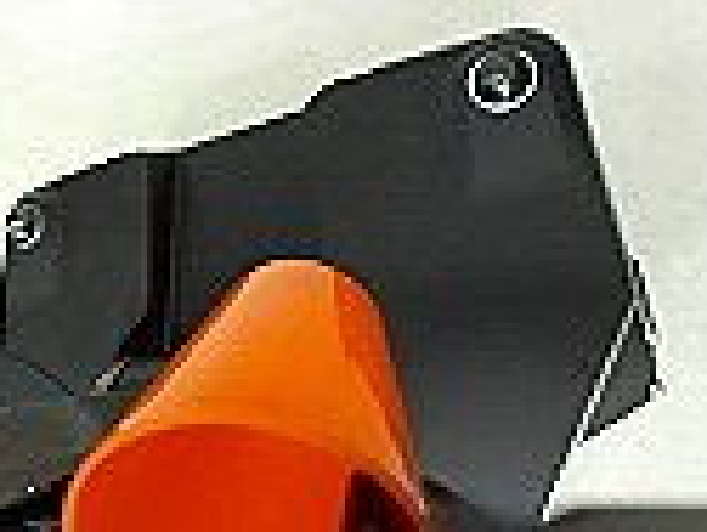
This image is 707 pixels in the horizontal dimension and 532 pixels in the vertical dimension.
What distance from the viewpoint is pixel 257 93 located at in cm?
82.1

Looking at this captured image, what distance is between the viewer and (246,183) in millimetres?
539

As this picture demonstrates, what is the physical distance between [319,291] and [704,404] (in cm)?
62.1

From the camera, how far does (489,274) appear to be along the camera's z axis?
402 millimetres

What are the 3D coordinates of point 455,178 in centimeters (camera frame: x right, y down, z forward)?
(8.3, -7.2, 42.6)

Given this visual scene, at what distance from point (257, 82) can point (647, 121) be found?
0.556m

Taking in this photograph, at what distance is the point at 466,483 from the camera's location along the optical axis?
1.225ft

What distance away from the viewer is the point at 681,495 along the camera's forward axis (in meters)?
0.596

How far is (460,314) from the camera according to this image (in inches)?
15.82

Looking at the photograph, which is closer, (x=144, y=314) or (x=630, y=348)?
(x=630, y=348)

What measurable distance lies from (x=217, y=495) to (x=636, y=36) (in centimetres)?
75.1

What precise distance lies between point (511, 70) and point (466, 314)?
7.81 inches

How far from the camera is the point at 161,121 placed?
0.870 metres

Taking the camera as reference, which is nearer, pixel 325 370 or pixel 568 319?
pixel 325 370

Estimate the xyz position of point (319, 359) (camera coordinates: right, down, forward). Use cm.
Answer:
(-0.8, 2.1, 11.6)

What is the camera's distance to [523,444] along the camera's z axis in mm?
367

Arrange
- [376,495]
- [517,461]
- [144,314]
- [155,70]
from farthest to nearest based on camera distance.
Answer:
[155,70], [144,314], [517,461], [376,495]
